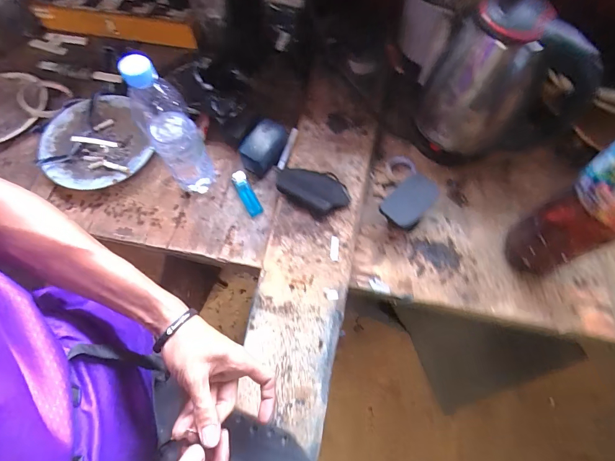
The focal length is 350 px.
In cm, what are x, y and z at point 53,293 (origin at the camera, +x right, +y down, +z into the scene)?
(-30.9, 7.7, 42.5)

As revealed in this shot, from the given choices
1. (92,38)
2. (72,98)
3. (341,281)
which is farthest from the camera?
(92,38)

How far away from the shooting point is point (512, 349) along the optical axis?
41.74 inches

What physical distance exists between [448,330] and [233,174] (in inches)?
35.88

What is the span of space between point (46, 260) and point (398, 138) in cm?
52.4

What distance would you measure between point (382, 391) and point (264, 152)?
964 mm

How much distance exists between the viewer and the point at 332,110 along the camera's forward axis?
611 mm

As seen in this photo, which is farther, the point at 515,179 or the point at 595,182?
the point at 515,179

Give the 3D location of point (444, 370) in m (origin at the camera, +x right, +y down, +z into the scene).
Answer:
(0.433, 0.443, 1.141)

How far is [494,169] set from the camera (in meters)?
0.582

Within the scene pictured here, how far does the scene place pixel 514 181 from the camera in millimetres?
583

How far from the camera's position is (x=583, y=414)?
1.114 m

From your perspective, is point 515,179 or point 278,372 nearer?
point 278,372

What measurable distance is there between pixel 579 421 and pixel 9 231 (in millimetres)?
1481

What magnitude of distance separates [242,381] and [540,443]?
1128 mm

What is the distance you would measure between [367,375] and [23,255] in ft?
3.631

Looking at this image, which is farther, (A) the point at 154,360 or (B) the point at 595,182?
(A) the point at 154,360

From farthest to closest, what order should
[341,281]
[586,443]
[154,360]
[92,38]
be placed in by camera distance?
[586,443] → [92,38] → [341,281] → [154,360]

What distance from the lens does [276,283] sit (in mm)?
505

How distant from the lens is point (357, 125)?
603mm

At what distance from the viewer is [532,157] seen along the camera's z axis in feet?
1.893

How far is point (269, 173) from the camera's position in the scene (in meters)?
0.588

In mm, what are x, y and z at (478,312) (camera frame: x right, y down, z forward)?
(240, 115, 505)
